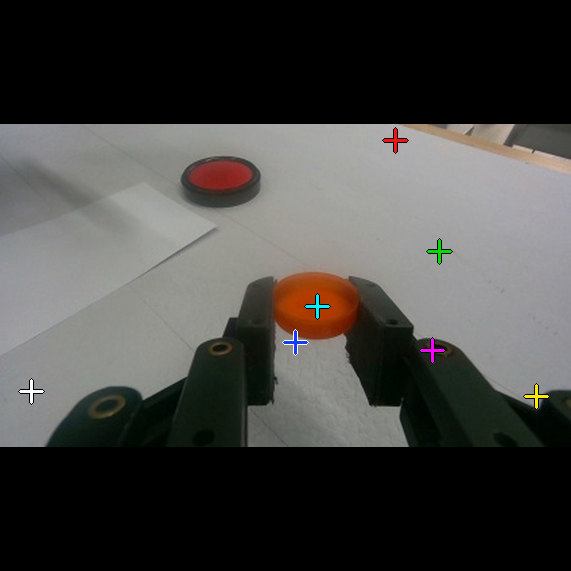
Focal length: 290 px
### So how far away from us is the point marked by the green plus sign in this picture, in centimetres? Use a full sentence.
The point marked by the green plus sign is at a depth of 21.4 cm.

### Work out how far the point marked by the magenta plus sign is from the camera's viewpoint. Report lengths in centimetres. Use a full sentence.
Along the camera's viewing axis, the point marked by the magenta plus sign is 6.9 cm out.

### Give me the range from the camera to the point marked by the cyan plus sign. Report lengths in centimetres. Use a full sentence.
The point marked by the cyan plus sign has a depth from the camera of 8.0 cm.

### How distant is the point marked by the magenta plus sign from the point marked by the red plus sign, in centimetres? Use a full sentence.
Going straight from the point marked by the red plus sign to the point marked by the magenta plus sign covers 35.2 cm.

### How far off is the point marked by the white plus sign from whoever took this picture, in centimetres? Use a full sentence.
From where the picture was taken, the point marked by the white plus sign is about 13.7 cm away.

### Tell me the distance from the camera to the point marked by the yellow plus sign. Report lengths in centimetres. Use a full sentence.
As far as I can tell, the point marked by the yellow plus sign is 14.0 cm from the camera.

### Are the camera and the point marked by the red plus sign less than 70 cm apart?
Yes

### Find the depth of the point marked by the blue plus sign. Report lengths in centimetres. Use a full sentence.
The point marked by the blue plus sign sits 15.9 cm from the camera.

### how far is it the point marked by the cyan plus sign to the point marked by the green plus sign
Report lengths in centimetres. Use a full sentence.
The Euclidean distance from the point marked by the cyan plus sign to the point marked by the green plus sign measures 17.3 cm.

